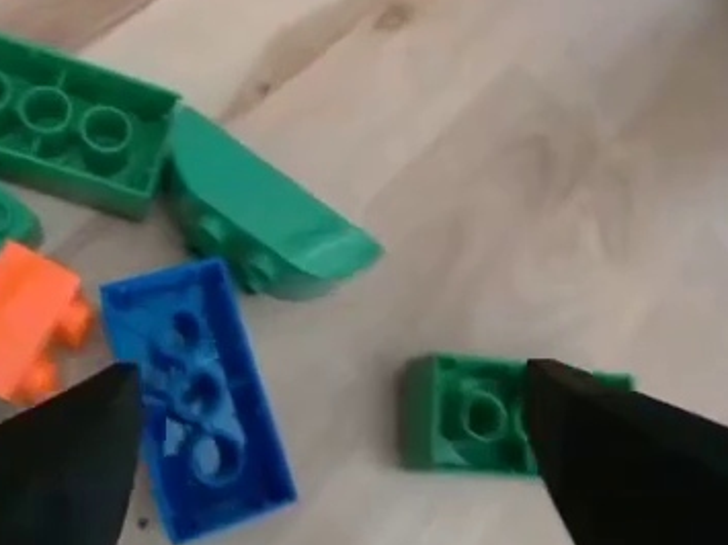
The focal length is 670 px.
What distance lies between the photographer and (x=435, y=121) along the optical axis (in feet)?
0.75

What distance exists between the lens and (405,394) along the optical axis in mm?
197

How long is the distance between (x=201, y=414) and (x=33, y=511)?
0.308 ft

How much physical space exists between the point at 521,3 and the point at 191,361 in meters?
0.19

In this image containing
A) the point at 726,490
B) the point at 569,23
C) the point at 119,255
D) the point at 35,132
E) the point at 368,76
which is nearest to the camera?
the point at 726,490

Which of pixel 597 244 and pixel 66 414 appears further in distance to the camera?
pixel 597 244

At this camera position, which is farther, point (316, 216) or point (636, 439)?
point (316, 216)

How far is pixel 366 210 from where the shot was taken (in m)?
0.21

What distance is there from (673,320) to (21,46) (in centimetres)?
22.4

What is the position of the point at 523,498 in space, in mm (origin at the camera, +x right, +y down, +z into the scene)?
(46, 67, 205)

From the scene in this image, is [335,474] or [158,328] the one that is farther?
[335,474]

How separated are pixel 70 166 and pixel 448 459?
0.13 meters

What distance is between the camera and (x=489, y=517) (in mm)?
199

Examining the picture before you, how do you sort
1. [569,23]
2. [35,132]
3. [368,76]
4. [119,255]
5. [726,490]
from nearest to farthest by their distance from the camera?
[726,490], [35,132], [119,255], [368,76], [569,23]

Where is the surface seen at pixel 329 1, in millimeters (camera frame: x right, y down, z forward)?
(-12, -92, 225)

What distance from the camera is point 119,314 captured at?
0.15m

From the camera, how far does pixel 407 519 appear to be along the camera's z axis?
0.621 feet

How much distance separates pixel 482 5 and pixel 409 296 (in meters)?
0.12

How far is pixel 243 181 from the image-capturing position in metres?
0.16

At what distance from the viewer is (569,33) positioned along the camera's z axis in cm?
26.3

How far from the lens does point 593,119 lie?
0.26 m

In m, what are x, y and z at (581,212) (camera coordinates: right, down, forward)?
(0.074, -0.021, 0.242)

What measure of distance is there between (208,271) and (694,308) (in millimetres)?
176
